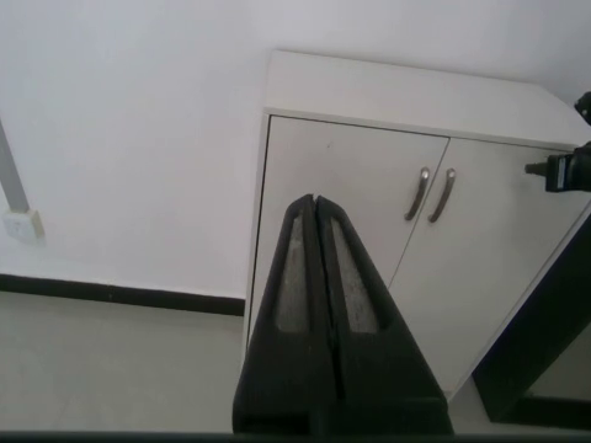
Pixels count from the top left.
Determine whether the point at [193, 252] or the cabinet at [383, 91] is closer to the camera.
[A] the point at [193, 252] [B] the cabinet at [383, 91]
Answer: B
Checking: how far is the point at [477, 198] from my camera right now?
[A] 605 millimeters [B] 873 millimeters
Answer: A
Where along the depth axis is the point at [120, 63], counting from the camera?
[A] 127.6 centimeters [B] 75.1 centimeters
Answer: B
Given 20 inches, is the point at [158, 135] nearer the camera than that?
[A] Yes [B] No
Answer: B
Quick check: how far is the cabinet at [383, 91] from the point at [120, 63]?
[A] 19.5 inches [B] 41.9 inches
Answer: A
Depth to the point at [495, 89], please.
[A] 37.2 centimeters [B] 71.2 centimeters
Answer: B
